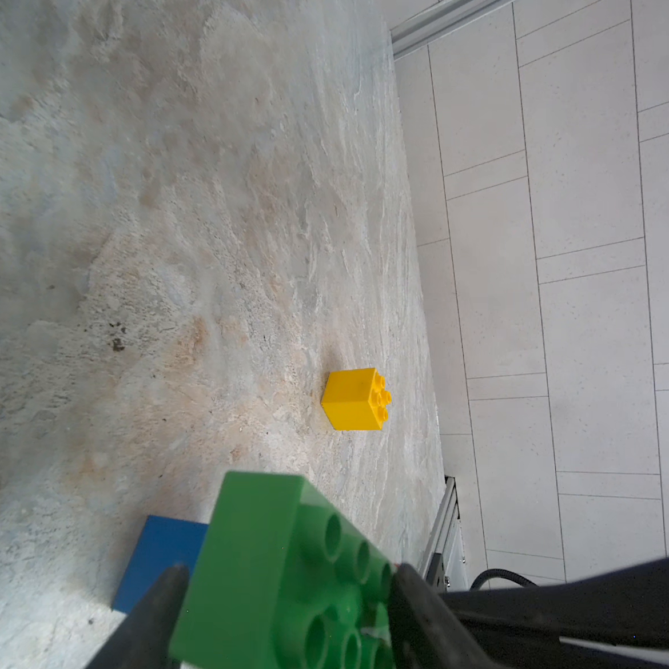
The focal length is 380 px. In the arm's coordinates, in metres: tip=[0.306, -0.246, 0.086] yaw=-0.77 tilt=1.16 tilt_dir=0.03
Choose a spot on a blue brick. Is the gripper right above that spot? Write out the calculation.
Blue brick: at (159, 552)
Going straight down, the gripper lands at: (288, 577)
Offset right in the image ≈ 0.012 m (as if seen from straight overhead; perspective puts the point's pixel left of the landing spot)
Offset up in the image ≈ -0.002 m
Image right, in the arm's axes = (cos(yaw), sin(yaw)) = (cos(-0.77), sin(-0.77)) = (0.718, -0.696)
Image up, in the arm's axes = (-sin(yaw), cos(yaw)) = (0.696, 0.718)
Move = offset right × image right + offset up × image up = 0.012 × (0.718, -0.696) + (-0.002) × (0.696, 0.718) = (0.007, -0.010) m
Target = tip + move = (0.306, -0.246) + (0.007, -0.010) = (0.313, -0.256) m
Distance to move = √(0.007² + (-0.010)²) = 0.012 m
Lined up (within 0.02 m)? 0.012 < 0.02, so yes
